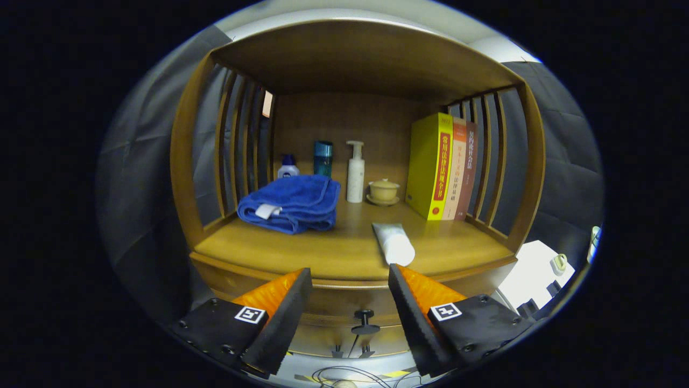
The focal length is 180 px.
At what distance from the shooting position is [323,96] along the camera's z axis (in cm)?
43.8

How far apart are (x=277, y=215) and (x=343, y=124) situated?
35.6 centimetres

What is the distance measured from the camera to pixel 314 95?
435 millimetres

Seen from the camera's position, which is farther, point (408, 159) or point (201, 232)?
point (408, 159)

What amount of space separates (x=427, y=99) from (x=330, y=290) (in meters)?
0.600

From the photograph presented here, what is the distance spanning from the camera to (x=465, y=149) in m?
0.322

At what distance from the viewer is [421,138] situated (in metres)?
0.405

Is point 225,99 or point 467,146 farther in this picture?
point 467,146

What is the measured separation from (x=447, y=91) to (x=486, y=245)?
0.434 metres

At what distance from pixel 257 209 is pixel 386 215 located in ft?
0.898

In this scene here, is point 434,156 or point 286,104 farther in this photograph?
point 286,104

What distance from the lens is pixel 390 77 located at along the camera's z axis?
0.310m

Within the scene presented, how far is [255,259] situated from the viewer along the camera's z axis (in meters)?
0.204

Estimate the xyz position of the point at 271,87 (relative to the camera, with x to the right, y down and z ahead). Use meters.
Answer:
(-0.218, -0.366, 0.356)

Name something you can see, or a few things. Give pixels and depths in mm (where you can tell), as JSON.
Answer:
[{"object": "white tube", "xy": [394, 244], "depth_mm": 213}, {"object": "white pump bottle", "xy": [354, 172], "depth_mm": 466}, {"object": "small white bottle", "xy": [288, 166], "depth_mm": 455}, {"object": "saucer", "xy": [383, 203], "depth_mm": 453}, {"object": "folded blue towel", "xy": [294, 204], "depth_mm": 293}, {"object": "small dark knob", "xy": [364, 315]}]

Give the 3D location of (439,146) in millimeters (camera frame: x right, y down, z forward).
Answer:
(192, -133, 324)

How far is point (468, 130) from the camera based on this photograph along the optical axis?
12.16 inches

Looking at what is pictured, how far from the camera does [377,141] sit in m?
0.484
